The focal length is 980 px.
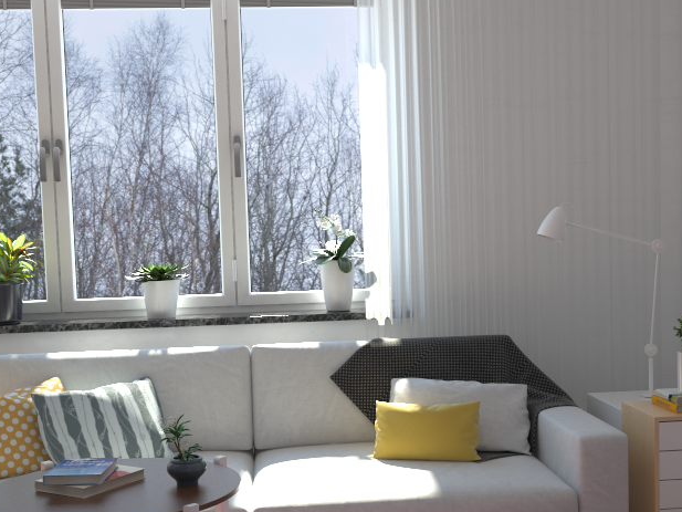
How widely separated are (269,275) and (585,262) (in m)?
1.38

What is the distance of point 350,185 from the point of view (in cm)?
442

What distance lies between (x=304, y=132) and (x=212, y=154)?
42 cm

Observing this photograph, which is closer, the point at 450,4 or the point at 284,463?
the point at 284,463

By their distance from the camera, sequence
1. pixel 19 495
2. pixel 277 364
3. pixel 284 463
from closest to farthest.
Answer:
pixel 19 495
pixel 284 463
pixel 277 364

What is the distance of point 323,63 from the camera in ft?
14.4

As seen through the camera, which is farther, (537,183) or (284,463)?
(537,183)

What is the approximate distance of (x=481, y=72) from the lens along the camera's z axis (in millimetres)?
4116

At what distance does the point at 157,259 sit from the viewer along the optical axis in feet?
14.3

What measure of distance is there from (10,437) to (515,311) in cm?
208

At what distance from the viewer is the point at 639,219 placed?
13.7ft

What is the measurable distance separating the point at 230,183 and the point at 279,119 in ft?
1.17

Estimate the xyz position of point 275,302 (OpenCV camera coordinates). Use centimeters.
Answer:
(-29, 21, 436)

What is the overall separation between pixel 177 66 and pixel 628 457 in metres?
2.50

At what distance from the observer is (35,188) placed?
4318 mm

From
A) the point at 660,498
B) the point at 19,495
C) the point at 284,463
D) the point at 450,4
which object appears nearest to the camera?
the point at 19,495

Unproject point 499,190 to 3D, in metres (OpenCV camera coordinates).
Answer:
(0.67, -0.27, 4.15)

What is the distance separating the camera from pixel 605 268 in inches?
164

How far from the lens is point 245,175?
4.36 m

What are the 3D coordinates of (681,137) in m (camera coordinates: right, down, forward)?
(1.48, -0.51, 4.26)

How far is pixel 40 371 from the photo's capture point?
374 centimetres

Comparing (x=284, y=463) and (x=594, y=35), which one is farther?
(x=594, y=35)

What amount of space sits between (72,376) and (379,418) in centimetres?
119
